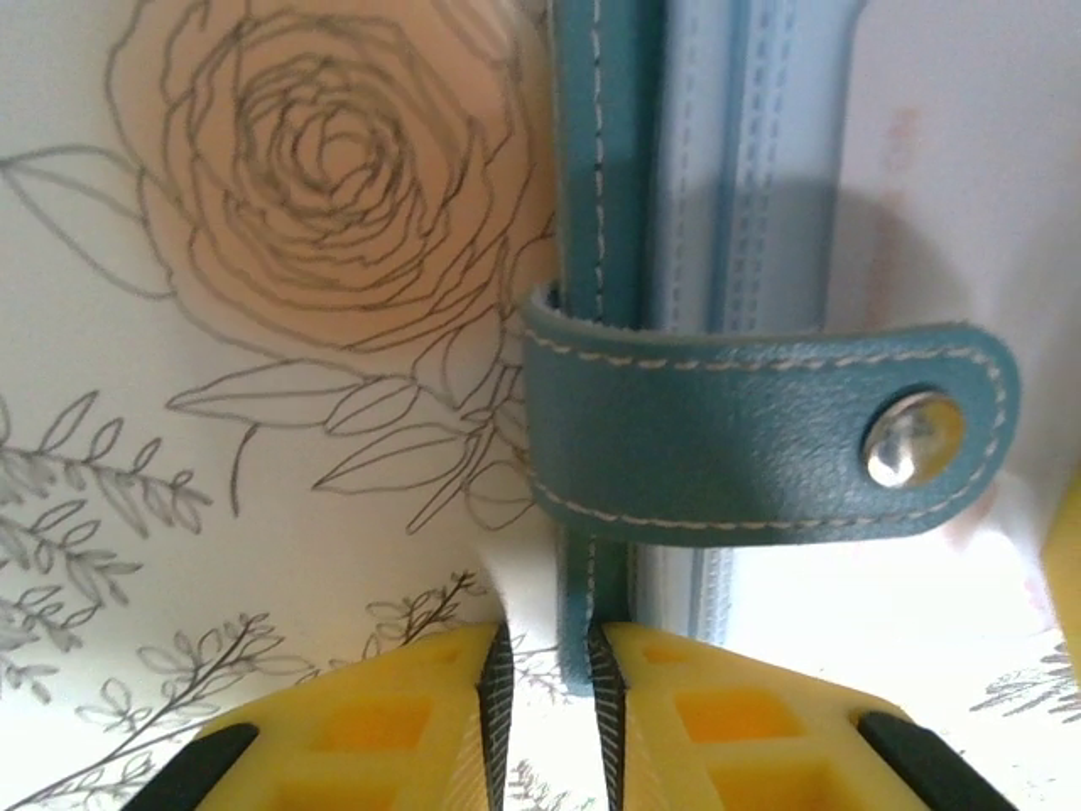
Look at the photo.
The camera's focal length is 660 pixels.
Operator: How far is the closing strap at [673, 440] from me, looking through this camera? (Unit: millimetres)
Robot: 59 millimetres
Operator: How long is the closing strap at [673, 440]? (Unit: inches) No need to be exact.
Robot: 2 inches
